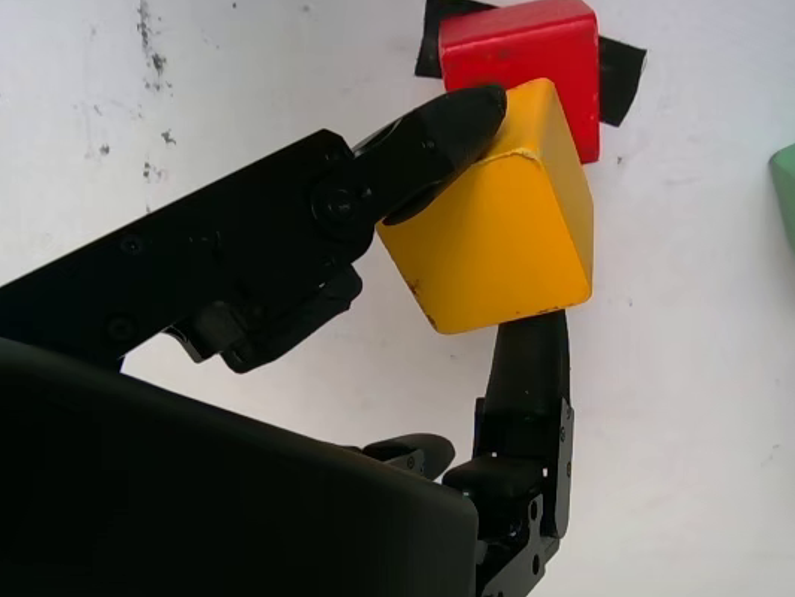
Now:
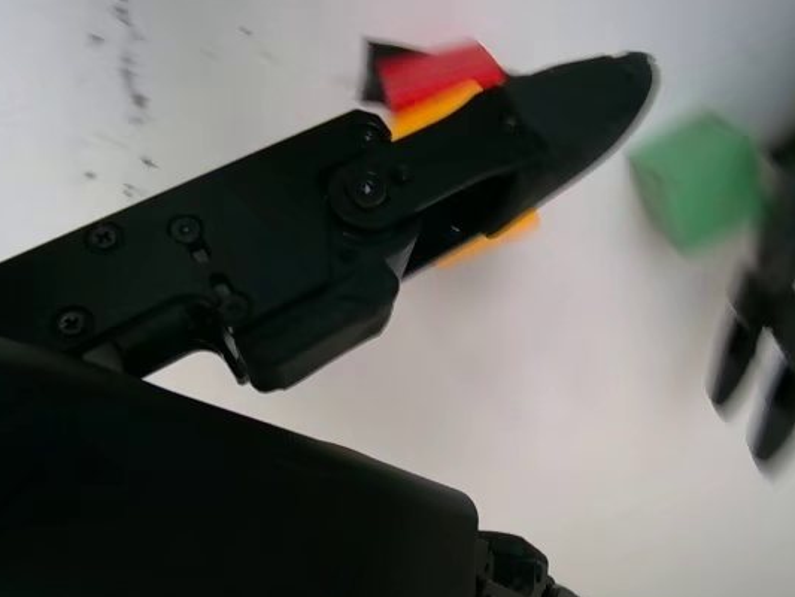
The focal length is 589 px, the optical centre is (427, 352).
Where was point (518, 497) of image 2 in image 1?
[589, 575]
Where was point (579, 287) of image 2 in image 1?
[687, 328]
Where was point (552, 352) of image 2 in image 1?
[645, 407]
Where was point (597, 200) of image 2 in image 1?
[721, 216]
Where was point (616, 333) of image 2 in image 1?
[732, 391]
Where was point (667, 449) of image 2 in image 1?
[787, 543]
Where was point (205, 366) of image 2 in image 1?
[230, 381]
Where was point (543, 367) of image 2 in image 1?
[632, 424]
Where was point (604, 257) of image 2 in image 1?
[725, 292]
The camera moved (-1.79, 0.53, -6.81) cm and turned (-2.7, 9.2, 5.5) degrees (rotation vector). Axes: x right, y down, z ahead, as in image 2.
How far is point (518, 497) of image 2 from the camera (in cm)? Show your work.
In image 1: (589, 575)
Lens distortion: small
With the camera's turn undone = (589, 575) rotated by (2.7, -9.2, -5.5) degrees = (507, 526)
Parallax in y = 526 − 497 = 29 px
Pixels from centre = 526 − 352 = 174 px
Depth = (focal length × move down − pixels from centre × move ahead) / parallax = (589 × 0.53 − 174 × (-6.81)) / 29 = (312.17 − (-1184.94)) / 29 = 1497.11 / 29 = 51.6 cm
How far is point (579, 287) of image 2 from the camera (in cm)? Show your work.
In image 1: (687, 328)
Lens distortion: small
With the camera's turn undone = (687, 328) rotated by (2.7, -9.2, -5.5) degrees = (577, 283)
Parallax in y = 283 − 287 = -4 px, too small to triangulate
Depth ≈ 37.7 cm
